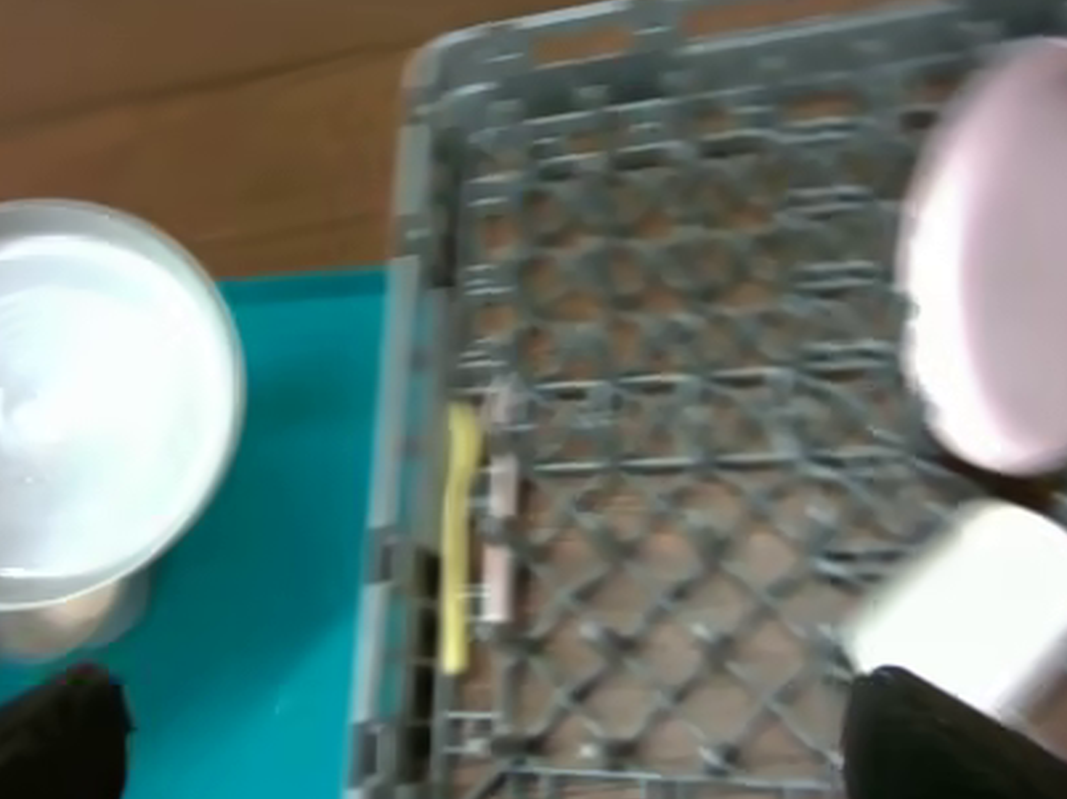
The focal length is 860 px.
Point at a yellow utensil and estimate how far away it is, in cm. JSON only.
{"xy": [465, 423], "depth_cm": 52.1}
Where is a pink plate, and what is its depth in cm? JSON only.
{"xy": [1060, 203], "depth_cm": 36.8}
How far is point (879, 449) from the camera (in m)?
0.465
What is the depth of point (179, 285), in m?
0.409
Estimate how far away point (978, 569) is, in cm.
35.2
